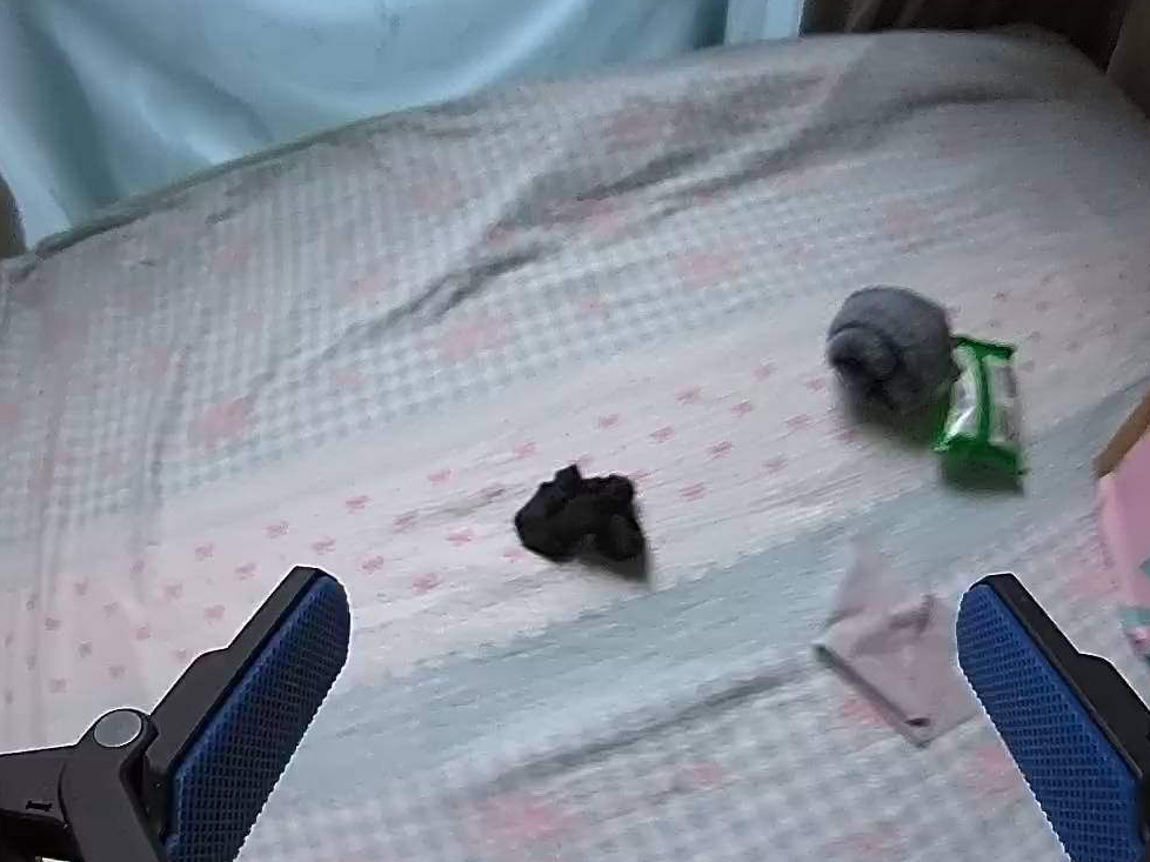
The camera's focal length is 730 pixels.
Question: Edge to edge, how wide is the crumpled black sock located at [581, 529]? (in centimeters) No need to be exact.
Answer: ~8 cm

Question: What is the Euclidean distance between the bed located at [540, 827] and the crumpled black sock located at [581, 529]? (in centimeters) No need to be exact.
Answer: ~18 cm

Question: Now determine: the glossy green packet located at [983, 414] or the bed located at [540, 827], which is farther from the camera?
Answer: the glossy green packet

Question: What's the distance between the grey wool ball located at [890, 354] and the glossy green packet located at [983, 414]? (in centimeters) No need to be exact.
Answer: ~9 cm

